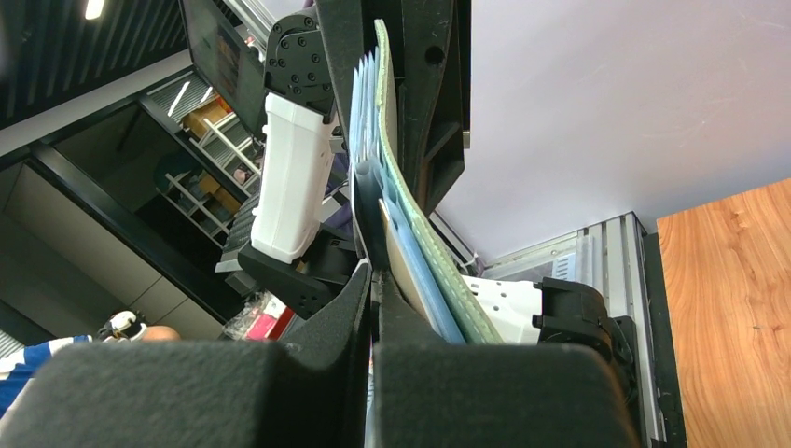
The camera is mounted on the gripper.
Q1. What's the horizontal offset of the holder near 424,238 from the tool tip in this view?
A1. 1.4 centimeters to the right or so.

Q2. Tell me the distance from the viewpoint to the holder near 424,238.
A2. The holder near 424,238 sits about 9.3 centimeters away.

